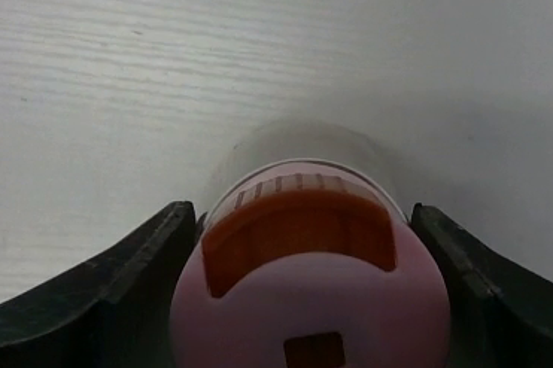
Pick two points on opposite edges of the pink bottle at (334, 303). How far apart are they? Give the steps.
Real size: about 4.4 cm
Edges: (193, 253), (447, 344)
Size in pixels = sqrt((447 - 193)^2 + (344 - 253)^2) = 270 px
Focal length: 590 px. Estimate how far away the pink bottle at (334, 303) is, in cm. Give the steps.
Distance from the camera = focal length * real size / size in pixels = 590 * 4.4 / 270 = 9.6 cm
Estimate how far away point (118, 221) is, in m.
0.20
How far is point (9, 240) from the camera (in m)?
0.20
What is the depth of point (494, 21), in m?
0.20
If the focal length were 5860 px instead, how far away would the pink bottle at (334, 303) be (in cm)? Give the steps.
Distance from the camera = focal length * real size / size in pixels = 5860 * 4.4 / 270 = 95.5 cm
